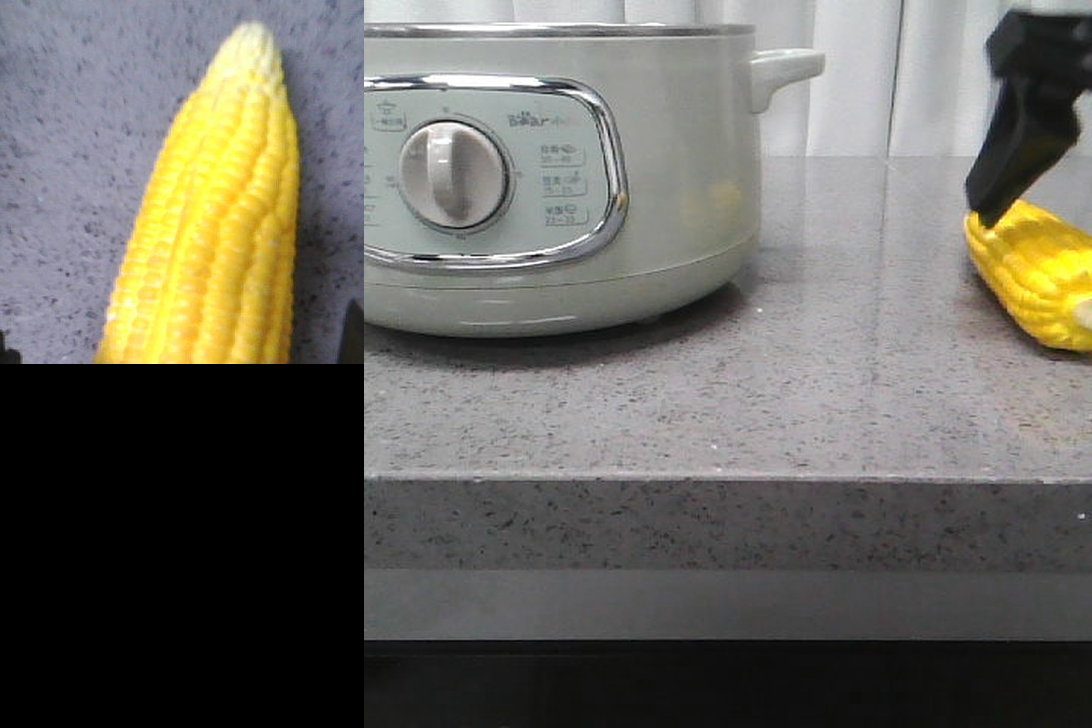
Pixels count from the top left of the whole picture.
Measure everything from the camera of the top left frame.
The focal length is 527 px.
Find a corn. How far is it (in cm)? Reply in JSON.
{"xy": [212, 276], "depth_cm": 13.1}
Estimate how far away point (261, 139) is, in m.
0.145
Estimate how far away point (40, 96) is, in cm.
21.6
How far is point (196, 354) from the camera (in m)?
0.125
